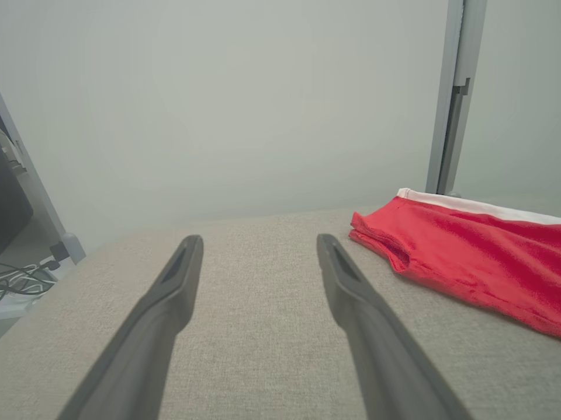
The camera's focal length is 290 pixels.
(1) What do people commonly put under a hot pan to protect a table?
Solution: A trivet or heat mat
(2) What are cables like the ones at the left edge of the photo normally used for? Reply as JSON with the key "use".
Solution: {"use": "carrying power or data"}
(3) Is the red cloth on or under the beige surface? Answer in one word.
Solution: On
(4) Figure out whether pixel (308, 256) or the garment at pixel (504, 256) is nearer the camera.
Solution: the garment at pixel (504, 256)
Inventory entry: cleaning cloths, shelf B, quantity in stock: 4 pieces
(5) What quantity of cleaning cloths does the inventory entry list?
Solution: 4 pieces
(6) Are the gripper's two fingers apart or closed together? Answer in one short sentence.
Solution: The gripper's two fingers are apart.
